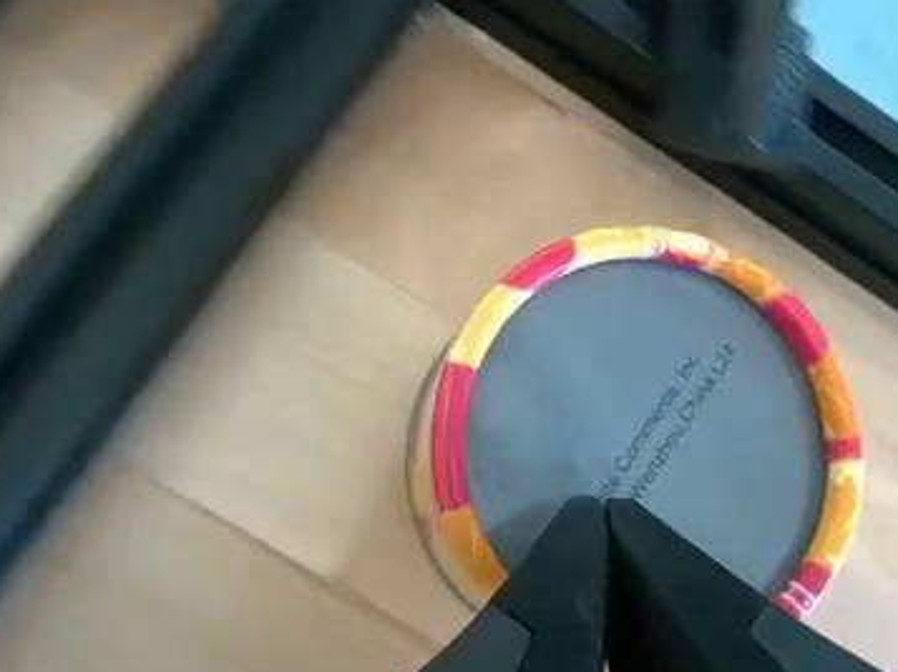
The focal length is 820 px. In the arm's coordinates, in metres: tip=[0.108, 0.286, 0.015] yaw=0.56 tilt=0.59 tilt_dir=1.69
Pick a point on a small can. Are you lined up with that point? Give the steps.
Small can: at (637, 434)
Spot straight below the gripper: (542, 538)
Error right in the image ≈ 0.013 m
Error up in the image ≈ 0.017 m
Image right, in the arm's axes = (cos(yaw), sin(yaw)) = (cos(0.56), sin(0.56)) = (0.847, 0.531)
Image up, in the arm's axes = (-sin(yaw), cos(yaw)) = (-0.531, 0.847)
Move = error right × image right + error up × image up = 0.013 × (0.847, 0.531) + 0.017 × (-0.531, 0.847) = (0.002, 0.021) m
Target = tip + move = (0.108, 0.286) + (0.002, 0.021) = (0.110, 0.307) m
Distance to move = √(0.002² + 0.021²) = 0.021 m
Lined up (within 0.02 m)? 0.021 ≥ 0.02, so no
